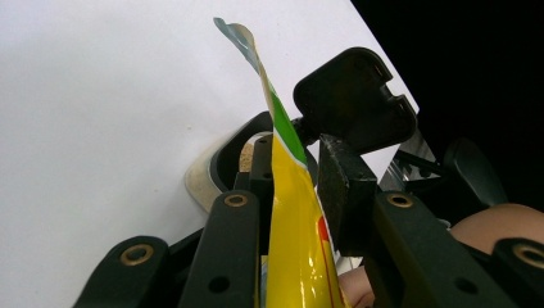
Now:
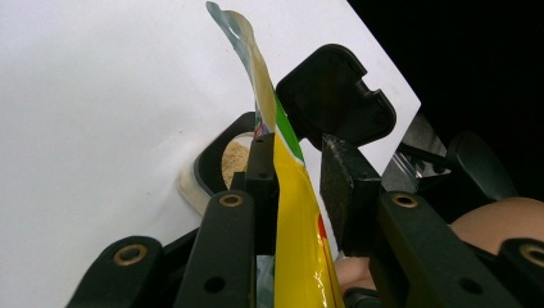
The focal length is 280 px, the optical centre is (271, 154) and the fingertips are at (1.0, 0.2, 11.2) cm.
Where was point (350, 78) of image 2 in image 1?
[374, 83]
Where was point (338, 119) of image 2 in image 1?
[352, 122]
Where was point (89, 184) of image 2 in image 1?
[95, 179]
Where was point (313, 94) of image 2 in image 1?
[333, 96]
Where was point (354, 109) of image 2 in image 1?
[373, 113]
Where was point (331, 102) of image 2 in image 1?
[351, 105]
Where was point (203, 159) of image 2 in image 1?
[221, 158]
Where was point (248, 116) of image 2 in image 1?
[264, 115]
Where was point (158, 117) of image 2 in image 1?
[167, 112]
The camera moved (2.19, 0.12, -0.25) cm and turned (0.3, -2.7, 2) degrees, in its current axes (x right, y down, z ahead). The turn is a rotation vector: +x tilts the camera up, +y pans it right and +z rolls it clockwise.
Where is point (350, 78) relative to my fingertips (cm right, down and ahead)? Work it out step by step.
Same point in image 1: (374, 83)
Lens distortion: small
Without the rotation = (374, 83) rotated by (-0.3, 2.7, -2) degrees = (387, 79)
Shift in x = 387 - 350 = 37 px
Pixels from centre = 387 - 271 = 116 px
Depth = (focal length * move right - pixels from centre * move ahead) / shift = (280 * 2.19 - 116 * (-0.25)) / 37 = (613.2 - (-29)) / 37 = 642.2 / 37 = 17.4 cm
Right of the camera = (x - centre x) * depth / focal length = (350 - 271) * 17.4 / 280 = 4.9 cm
Down from the camera = (y - centre y) * depth / focal length = (78 - 154) * 17.4 / 280 = -4.7 cm
From the fingertips = (right, down, depth) - fingertips = (4.9, -4.7, 17.4) - (1.0, 0.2, 11.2) = (3.9, -4.9, 6.2) cm
If I closed now, would that point be between the fingertips? no
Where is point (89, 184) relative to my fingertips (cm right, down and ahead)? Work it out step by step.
Same point in image 1: (95, 179)
Lens distortion: small
Without the rotation = (95, 179) rotated by (-0.3, 2.7, -2) degrees = (114, 186)
Shift in x = 114 - 89 = 25 px
Pixels from centre = 114 - 271 = -157 px
Depth = (focal length * move right - pixels from centre * move ahead) / shift = (280 * 2.19 - (-157) * (-0.25)) / 25 = (613.2 - 39.25) / 25 = 573.95 / 25 = 23.0 cm
Right of the camera: about -15.2 cm
Down from the camera: about 2.5 cm
From the fingertips = (right, down, depth) - fingertips = (-15.2, 2.5, 23.0) - (1.0, 0.2, 11.2) = (-16.2, 2.3, 11.8) cm
If I closed now, would that point be between the fingertips? no
